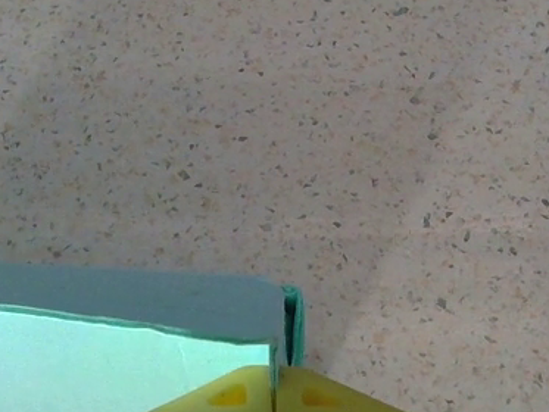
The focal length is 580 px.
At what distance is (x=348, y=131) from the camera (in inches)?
9.40

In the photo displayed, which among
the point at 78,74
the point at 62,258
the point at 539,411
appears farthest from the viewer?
the point at 78,74

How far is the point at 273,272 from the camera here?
0.222m

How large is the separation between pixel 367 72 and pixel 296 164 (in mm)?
52

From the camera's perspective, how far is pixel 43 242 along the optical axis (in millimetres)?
229

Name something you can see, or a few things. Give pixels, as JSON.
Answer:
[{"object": "box", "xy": [15, 371]}]

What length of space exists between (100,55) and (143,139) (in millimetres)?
47

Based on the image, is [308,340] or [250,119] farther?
[250,119]

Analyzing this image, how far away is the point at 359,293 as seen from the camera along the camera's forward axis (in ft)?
0.720

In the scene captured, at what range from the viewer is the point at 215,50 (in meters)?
0.252

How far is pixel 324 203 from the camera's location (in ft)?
0.755

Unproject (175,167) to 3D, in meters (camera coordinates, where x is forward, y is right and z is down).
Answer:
(0.236, -0.040, -0.016)

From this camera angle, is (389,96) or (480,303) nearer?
(480,303)

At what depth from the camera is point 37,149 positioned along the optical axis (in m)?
0.240

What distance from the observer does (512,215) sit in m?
0.227

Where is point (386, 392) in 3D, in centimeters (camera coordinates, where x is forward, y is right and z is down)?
(20.9, 4.0, 6.7)

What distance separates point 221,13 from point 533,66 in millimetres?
138

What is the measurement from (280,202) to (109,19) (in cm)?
11.7
